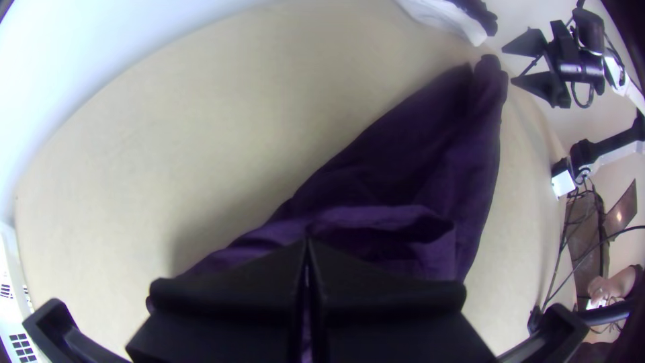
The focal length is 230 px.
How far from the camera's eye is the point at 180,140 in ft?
0.720

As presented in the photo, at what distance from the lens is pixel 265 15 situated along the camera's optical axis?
31.6cm

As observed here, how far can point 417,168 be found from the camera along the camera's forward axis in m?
0.202

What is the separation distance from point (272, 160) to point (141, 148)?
15.4 centimetres

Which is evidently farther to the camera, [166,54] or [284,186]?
[166,54]

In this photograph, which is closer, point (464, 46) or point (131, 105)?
point (131, 105)

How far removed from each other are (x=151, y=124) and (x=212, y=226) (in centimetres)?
14.9

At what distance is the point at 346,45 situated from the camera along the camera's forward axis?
1.003ft

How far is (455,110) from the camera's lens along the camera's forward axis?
25.6 centimetres

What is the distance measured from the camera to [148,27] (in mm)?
338

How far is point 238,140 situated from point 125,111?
0.175m

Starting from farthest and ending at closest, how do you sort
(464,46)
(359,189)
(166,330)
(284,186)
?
(464,46), (284,186), (359,189), (166,330)

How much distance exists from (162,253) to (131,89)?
234 mm

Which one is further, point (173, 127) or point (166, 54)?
point (166, 54)

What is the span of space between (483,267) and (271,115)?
31.5 cm

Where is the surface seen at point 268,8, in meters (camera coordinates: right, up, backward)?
(-0.069, 0.323, -0.327)

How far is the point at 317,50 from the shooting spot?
29.2cm

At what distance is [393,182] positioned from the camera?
193 mm

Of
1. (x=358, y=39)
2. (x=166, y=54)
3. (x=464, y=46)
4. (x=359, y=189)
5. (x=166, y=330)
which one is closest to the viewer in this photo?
(x=166, y=330)

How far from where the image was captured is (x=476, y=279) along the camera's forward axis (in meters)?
0.207

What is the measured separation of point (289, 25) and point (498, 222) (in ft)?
1.433

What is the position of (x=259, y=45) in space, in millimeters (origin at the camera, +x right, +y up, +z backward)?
(-67, 201, -283)

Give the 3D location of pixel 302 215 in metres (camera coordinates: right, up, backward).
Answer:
(-0.003, -0.021, -0.165)
